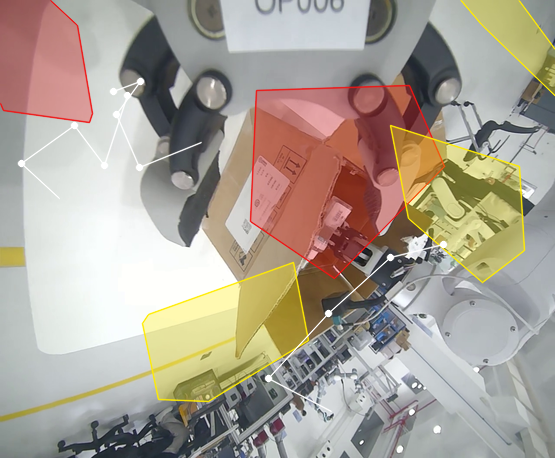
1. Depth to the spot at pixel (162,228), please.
0.090m
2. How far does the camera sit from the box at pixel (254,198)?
0.290m
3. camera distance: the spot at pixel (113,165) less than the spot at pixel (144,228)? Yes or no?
yes
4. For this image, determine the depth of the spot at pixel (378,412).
5.596m
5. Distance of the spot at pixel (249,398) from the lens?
3.437m
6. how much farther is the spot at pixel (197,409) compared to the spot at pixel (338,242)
2.076m
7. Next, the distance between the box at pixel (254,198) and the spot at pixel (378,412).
7.901m
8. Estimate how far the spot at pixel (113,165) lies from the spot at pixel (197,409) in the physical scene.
3.265m
